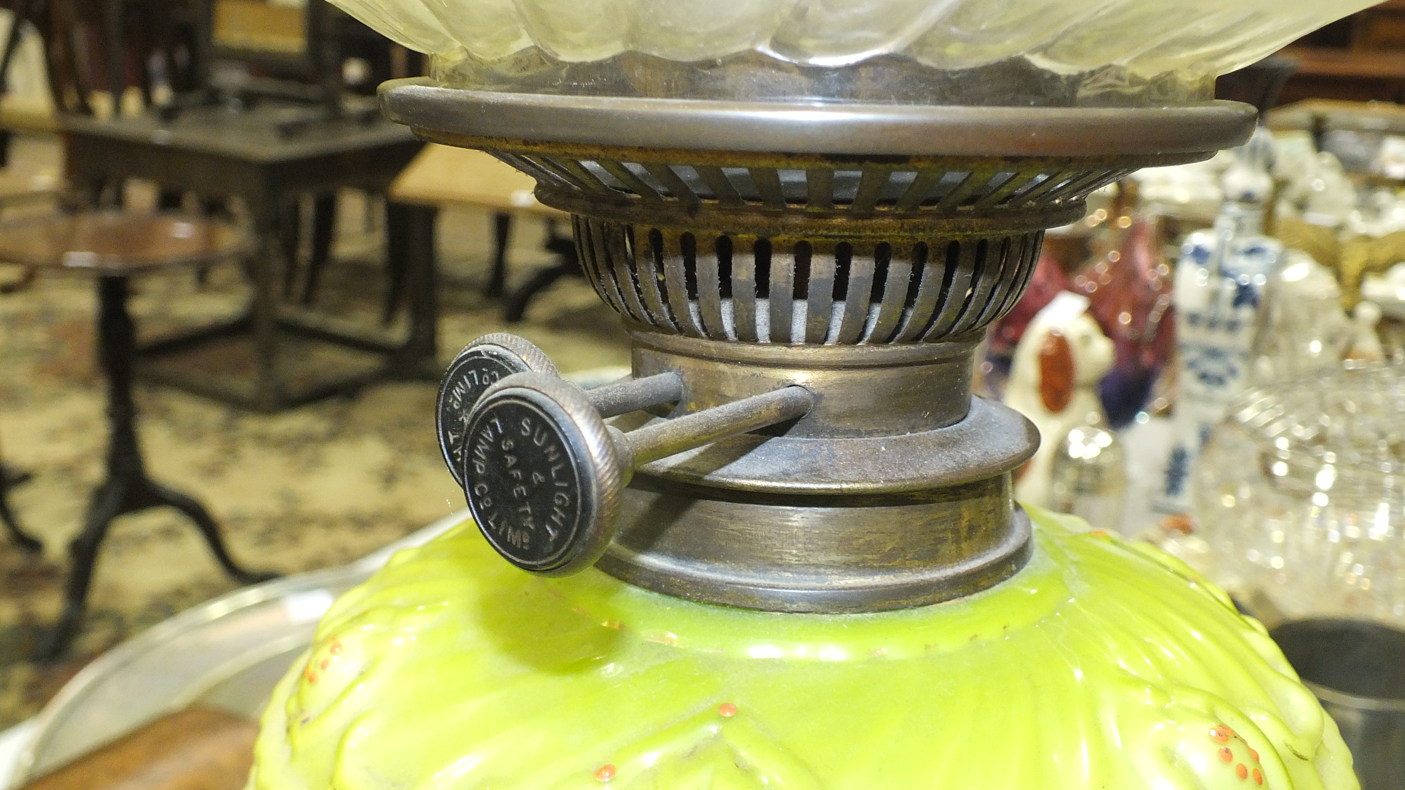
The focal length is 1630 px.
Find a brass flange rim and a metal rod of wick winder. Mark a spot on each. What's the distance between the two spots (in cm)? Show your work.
Brass flange rim: at (822, 127), depth ~ 22.0 cm
Metal rod of wick winder: at (718, 423), depth ~ 23.9 cm
Gap in the image plane ~ 4.3 cm
Depth gap = 23.9 - 22.0 = 1.9 cm
Distance = sqrt(gap in the image plane**2 + depth gap**2) = sqrt(4.3**2 + 1.9**2) = 4.7 cm
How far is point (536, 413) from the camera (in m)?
0.220
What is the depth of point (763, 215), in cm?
24.7
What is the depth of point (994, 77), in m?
0.238
